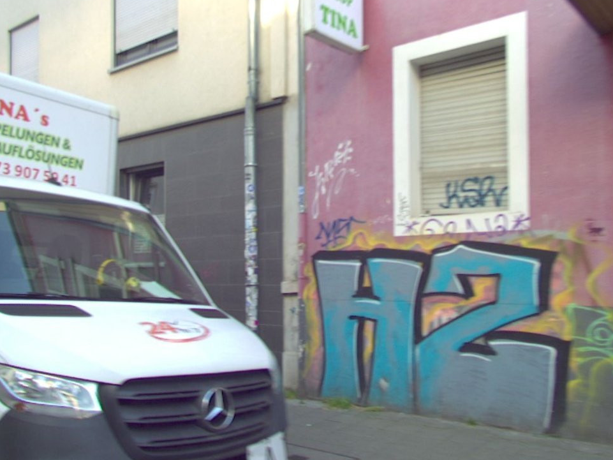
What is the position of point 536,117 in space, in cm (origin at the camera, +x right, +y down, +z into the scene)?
(192, -91, 558)

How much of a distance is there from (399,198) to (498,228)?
1.01 metres

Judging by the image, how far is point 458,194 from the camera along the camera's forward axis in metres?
6.26

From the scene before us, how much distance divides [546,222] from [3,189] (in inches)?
167

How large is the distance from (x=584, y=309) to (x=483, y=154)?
1656 mm

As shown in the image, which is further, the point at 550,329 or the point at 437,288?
the point at 437,288

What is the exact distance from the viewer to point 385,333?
633 centimetres

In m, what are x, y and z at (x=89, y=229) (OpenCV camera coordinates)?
(-1.68, -0.01, 4.80)

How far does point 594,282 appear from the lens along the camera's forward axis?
5264mm

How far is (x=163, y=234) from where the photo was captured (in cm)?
464

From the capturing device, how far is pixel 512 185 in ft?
19.5

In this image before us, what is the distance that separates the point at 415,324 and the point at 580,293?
1493 mm

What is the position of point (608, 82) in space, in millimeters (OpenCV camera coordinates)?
(2359, -1117, 5275)

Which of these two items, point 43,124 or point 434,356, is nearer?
point 43,124

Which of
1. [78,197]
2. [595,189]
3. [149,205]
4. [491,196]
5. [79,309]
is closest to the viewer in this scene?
[79,309]

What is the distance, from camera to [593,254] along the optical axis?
526 cm

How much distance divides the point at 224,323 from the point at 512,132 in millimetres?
3472

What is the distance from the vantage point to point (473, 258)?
5.86 m

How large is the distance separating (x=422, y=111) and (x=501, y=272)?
179cm

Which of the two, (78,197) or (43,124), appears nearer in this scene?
(78,197)

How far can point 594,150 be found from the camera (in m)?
5.32

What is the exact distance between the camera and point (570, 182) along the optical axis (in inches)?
213

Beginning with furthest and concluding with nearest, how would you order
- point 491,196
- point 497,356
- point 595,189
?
1. point 491,196
2. point 497,356
3. point 595,189
